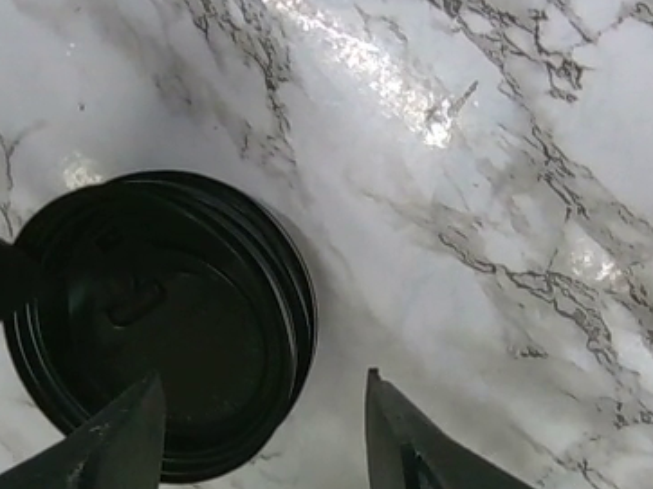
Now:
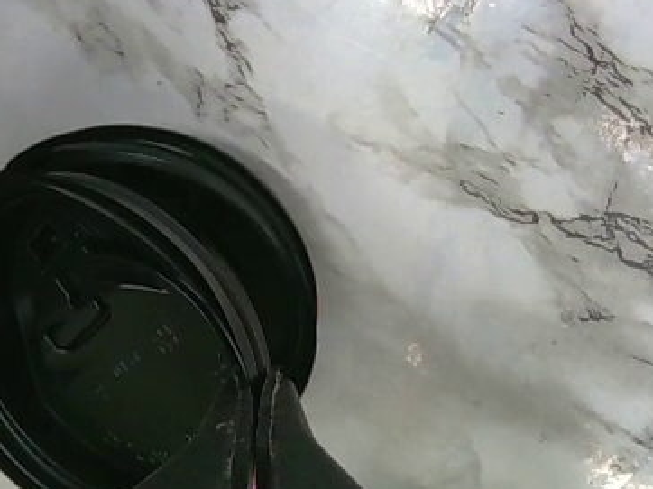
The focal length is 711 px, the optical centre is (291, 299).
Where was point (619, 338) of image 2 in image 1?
[550, 373]
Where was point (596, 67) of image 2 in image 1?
[548, 160]
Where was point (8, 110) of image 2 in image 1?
[88, 132]
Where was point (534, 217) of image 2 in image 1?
[493, 268]
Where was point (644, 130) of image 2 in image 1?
[580, 212]
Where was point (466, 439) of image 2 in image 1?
hidden
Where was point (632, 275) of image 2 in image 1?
[564, 323]
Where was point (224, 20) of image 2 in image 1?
[274, 88]
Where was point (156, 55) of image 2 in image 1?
[216, 106]
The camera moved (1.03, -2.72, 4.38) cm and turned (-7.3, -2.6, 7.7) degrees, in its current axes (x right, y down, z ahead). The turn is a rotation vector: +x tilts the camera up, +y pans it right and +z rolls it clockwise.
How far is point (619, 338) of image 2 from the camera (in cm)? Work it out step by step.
Match in image 1: (550, 373)
Lens distortion: small
With the camera's turn undone = (550, 373) rotated by (7.3, 2.6, -7.7) degrees = (588, 245)
Shift in y = 245 - 338 = -93 px
Pixels from centre = 245 - 299 = -54 px
Depth = (focal length * move down - pixels from centre * move ahead) / shift = (711 * (-2.72) - (-54) * 4.38) / (-93) = (-1933.92 - (-236.52)) / (-93) = -1697.4 / (-93) = 18.3 cm
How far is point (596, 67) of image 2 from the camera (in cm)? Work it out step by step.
Match in image 1: (548, 160)
Lens distortion: small
With the camera's turn undone = (548, 160) rotated by (7.3, 2.6, -7.7) degrees = (567, 22)
Shift in y = 22 - 67 = -45 px
Pixels from centre = 22 - 299 = -277 px
Depth = (focal length * move down - pixels from centre * move ahead) / shift = (711 * (-2.72) - (-277) * 4.38) / (-45) = (-1933.92 - (-1213.26)) / (-45) = -720.66 / (-45) = 16.0 cm
